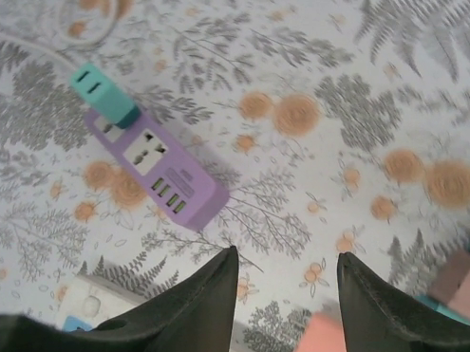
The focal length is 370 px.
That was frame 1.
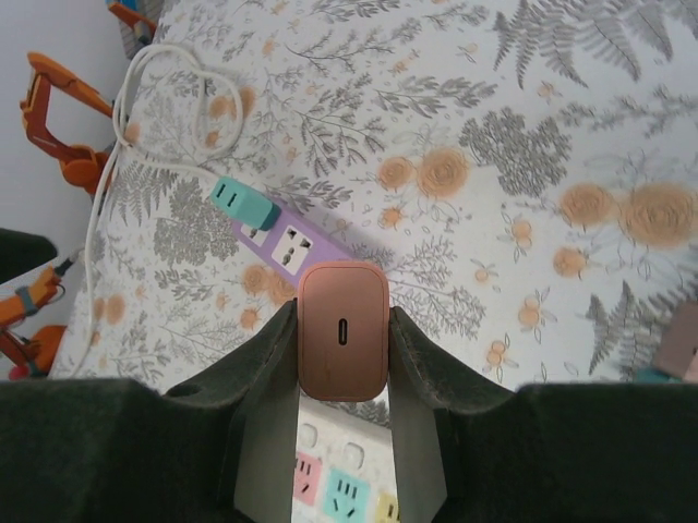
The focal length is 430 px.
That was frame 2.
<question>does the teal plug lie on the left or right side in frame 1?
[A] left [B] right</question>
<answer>A</answer>
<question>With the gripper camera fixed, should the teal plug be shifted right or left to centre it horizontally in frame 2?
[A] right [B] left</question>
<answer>A</answer>
